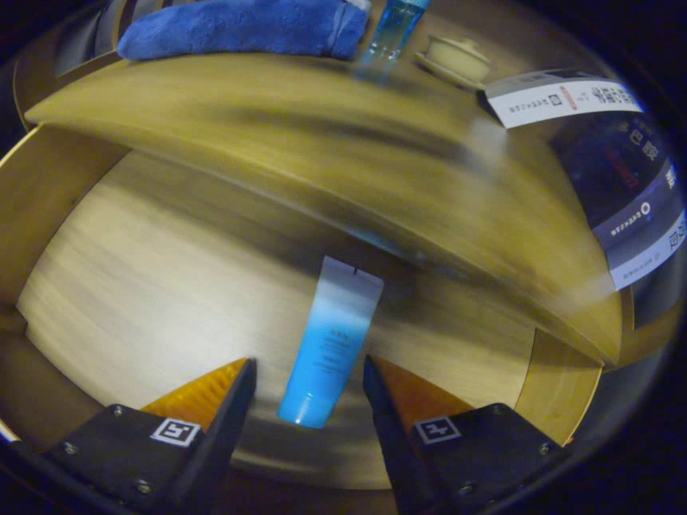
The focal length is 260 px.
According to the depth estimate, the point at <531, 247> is 9 centimeters from the camera.
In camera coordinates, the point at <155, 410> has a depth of 6 centimeters.
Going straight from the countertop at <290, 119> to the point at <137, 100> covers 7 centimeters.
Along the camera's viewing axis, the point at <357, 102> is 10 centimeters out.
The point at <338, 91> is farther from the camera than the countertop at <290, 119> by 2 centimeters.
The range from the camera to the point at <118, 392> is 10 centimeters.
